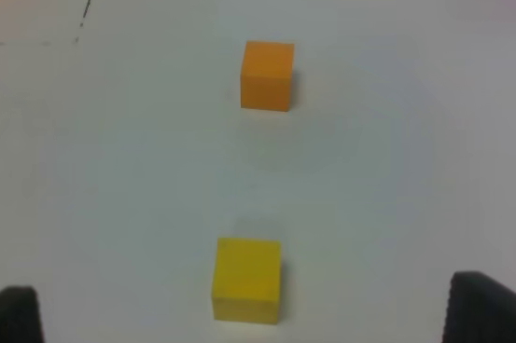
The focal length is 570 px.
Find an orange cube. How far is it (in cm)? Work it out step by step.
Pixel: (268, 75)
Edges: (263, 109), (269, 42)
Size in pixels = √((269 − 263)² + (109 − 42)²) = 67 px
Real size ≈ 4.6 cm
Depth = focal length × real size / size in pixels = 570 × 4.6 / 67 = 39.1 cm
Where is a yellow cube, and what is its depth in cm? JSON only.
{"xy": [246, 280], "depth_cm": 28.8}
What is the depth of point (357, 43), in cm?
43.8
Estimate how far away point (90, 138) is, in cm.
38.3
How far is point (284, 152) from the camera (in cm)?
37.4
